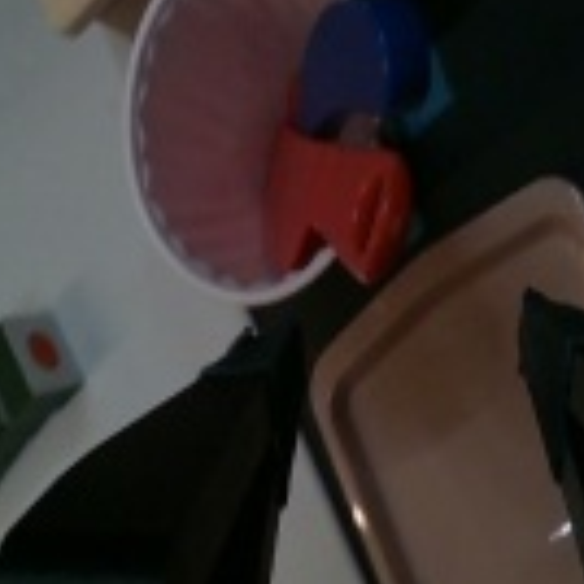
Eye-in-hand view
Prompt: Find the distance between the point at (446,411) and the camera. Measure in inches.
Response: approximately 12.5 inches

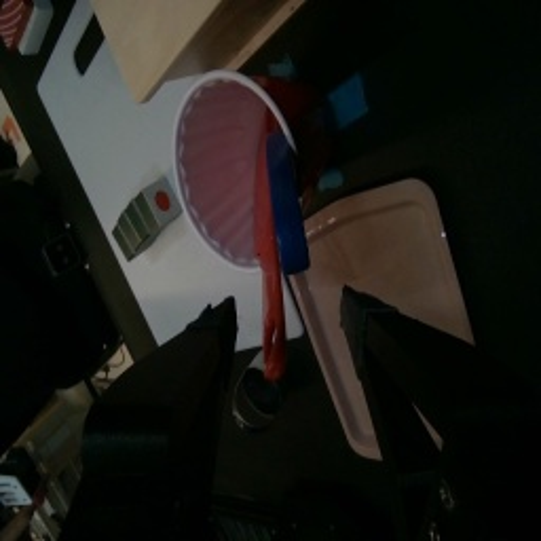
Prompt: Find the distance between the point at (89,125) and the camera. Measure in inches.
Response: approximately 16.2 inches

